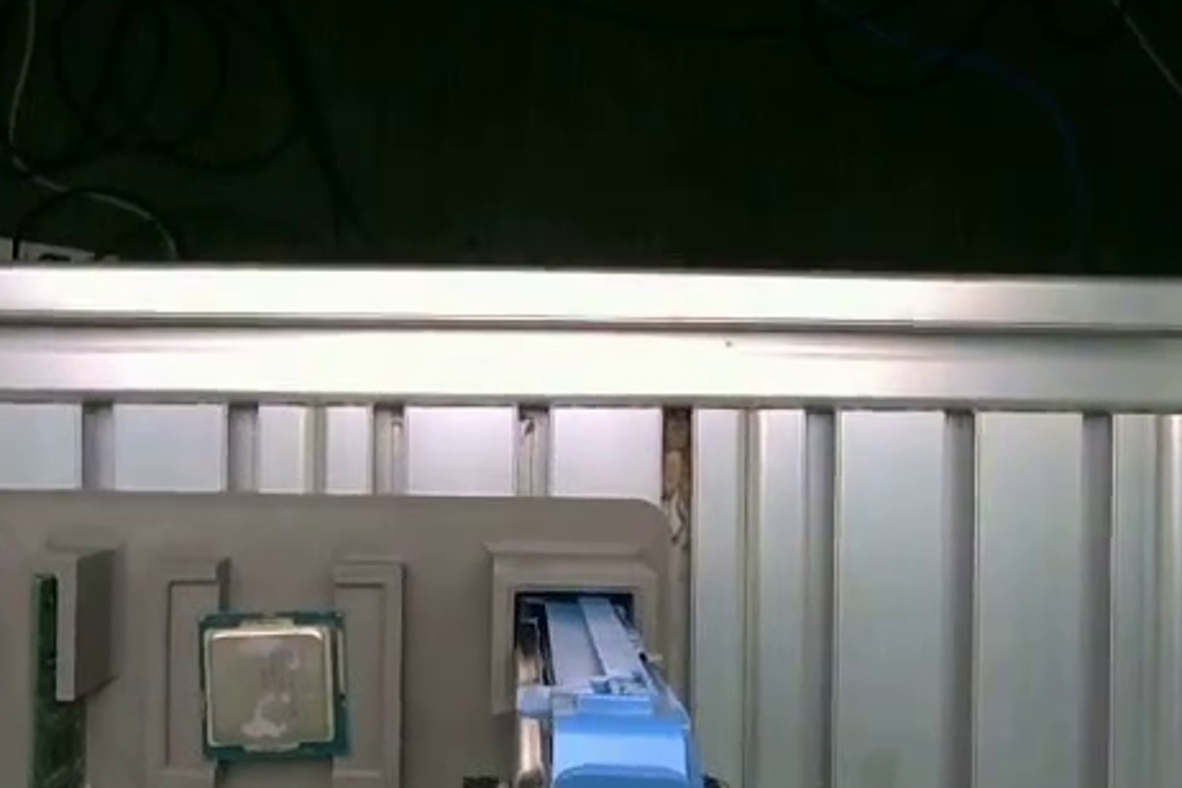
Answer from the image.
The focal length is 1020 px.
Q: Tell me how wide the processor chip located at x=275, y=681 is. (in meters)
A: 0.036 meters
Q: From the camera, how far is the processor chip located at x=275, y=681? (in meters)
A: 0.257 meters
